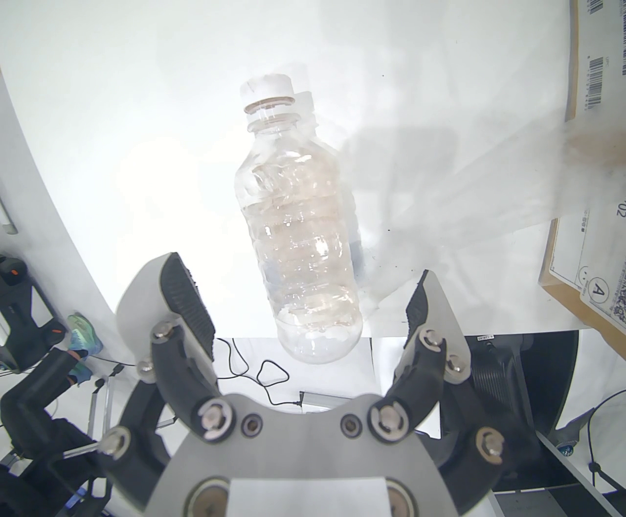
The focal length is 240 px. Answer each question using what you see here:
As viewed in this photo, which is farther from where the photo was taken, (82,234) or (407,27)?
(82,234)

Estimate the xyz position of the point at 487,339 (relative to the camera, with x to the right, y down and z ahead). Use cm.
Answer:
(48.3, 20.5, 59.3)

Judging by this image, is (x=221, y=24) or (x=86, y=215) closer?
(x=221, y=24)

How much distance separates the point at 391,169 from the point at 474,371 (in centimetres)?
69.6

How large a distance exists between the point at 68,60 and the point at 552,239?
40.5cm

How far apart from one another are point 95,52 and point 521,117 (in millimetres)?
311

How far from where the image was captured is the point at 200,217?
0.679 feet

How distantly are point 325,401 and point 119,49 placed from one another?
1282mm

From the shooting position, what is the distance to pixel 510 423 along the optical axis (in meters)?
0.56

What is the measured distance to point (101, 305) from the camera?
1.18 m

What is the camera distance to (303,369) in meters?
1.10

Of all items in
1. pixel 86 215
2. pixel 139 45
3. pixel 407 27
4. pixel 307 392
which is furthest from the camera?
pixel 307 392

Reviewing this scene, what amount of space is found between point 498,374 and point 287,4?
32.81 inches

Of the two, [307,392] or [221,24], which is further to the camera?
[307,392]

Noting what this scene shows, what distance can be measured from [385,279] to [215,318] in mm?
181

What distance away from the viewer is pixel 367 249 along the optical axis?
0.629 feet

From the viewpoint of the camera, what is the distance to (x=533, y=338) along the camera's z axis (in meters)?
0.56

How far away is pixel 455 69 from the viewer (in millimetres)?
132

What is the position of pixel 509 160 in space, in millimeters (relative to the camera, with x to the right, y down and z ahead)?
(136, -66, 146)

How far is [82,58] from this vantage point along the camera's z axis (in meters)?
0.17

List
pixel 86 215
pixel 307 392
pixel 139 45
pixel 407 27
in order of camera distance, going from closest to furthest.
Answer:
1. pixel 407 27
2. pixel 139 45
3. pixel 86 215
4. pixel 307 392

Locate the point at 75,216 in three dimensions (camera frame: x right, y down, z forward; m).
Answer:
(-0.242, -0.048, 0.232)

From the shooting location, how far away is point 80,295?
3.885ft
